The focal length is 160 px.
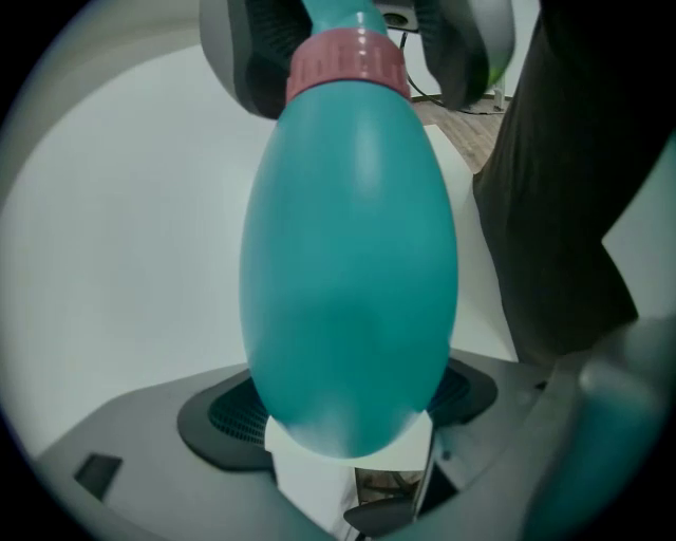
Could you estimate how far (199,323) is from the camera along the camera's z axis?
253 millimetres

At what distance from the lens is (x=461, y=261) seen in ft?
0.783

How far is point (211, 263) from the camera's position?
30.8 cm

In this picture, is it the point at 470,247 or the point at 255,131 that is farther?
the point at 255,131

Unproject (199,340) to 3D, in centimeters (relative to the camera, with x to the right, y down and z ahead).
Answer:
(-28.8, 14.7, 24.3)

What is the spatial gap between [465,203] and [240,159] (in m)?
0.609

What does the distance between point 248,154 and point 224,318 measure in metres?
0.474

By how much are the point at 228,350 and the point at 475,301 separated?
52.0cm

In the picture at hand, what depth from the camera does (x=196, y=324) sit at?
0.248 m

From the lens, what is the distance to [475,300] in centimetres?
22.6

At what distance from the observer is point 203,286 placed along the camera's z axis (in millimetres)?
279

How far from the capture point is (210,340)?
0.878ft

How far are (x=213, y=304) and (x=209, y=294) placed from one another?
26 mm

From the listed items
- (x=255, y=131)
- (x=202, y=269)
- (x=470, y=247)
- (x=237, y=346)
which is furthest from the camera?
(x=255, y=131)

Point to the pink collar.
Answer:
[346, 63]

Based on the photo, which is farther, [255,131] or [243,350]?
[255,131]

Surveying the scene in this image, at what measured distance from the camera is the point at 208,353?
10.00 inches

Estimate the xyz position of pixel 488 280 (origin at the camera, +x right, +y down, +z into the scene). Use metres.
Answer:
(0.273, 0.022, 0.231)
